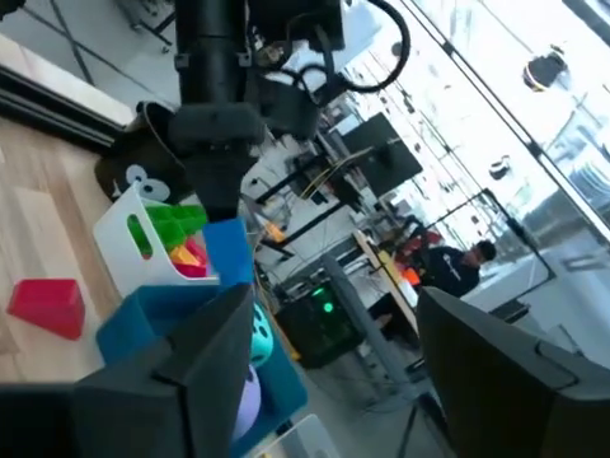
Prompt: Could you estimate how far pixel x=445, y=388 is from the camera?
[1] 0.19 metres [2] 0.09 metres
Response: 2

Prompt: hey which is further back, pixel x=399, y=110 or pixel x=380, y=277
[1] pixel x=380, y=277 [2] pixel x=399, y=110
Response: 2

Prompt: Report the depth value at pixel x=521, y=269.
[1] 3.82 metres [2] 2.17 metres
Response: 1

